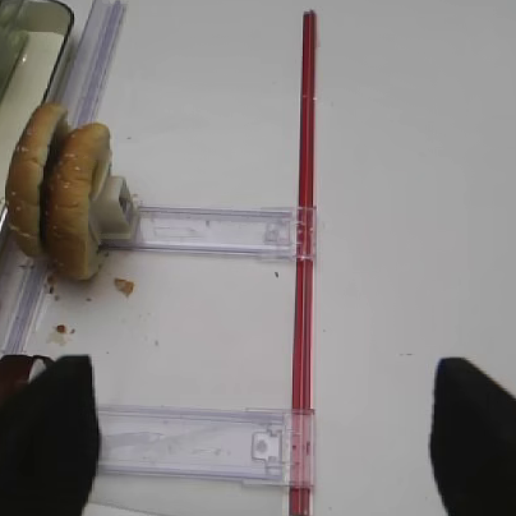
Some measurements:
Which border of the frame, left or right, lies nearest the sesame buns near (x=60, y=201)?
Left
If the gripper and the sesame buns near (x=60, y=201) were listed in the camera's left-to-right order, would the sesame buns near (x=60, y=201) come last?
No
